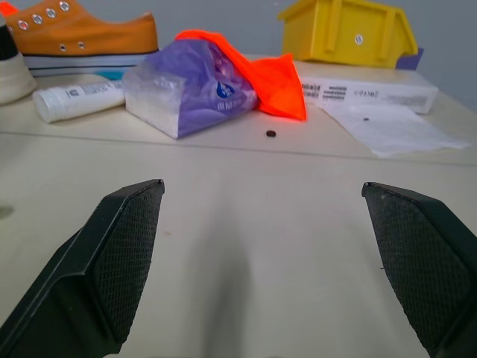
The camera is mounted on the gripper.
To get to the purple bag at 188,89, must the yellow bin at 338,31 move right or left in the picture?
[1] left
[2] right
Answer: 1
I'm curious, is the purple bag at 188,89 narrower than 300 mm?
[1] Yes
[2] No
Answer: 1
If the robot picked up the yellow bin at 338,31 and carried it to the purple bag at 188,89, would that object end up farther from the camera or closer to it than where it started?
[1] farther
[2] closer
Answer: 2
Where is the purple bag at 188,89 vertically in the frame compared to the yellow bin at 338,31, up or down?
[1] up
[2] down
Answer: 2
